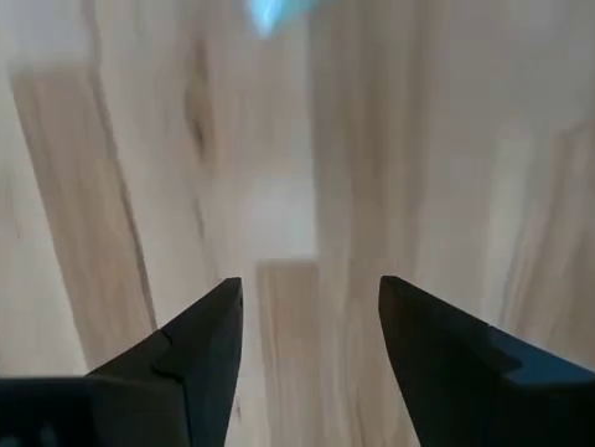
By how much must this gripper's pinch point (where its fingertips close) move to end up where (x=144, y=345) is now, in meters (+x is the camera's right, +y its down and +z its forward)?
(-0.032, 0.002, -0.043)

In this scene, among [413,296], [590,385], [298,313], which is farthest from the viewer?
[298,313]

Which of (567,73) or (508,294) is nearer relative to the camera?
(567,73)

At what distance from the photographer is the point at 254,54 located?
0.17 metres

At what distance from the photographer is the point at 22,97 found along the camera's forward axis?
0.554ft

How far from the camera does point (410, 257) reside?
0.679 ft

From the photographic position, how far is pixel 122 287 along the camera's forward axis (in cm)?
20.2

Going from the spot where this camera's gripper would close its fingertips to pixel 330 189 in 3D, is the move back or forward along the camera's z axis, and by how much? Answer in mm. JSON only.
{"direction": "forward", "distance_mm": 82}

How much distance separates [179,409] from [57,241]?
0.17 m

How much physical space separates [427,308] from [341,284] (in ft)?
0.41

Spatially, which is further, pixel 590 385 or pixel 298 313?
pixel 298 313

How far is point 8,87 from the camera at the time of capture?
0.17 meters

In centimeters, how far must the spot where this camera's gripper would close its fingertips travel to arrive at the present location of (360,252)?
9.8

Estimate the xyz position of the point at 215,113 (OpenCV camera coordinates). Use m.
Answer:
(-0.037, -0.049, 0.177)

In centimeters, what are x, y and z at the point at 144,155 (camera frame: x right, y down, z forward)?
(-7.0, -3.1, 18.1)

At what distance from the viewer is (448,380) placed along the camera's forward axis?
2.86 inches

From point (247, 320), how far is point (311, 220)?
65 millimetres

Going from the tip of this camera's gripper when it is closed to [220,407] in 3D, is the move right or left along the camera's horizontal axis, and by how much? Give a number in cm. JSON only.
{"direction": "left", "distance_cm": 2.1}

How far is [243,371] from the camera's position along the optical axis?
0.22 m

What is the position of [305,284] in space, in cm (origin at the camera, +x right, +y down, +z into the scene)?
(0.4, 3.2, 20.8)

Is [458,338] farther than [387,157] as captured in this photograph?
No

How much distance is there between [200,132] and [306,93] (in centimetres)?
5.0

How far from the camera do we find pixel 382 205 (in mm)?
196

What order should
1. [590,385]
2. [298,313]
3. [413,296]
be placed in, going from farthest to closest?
[298,313] > [413,296] > [590,385]

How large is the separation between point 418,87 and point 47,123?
0.17 metres

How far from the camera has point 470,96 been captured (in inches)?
7.16

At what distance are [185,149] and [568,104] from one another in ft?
0.57
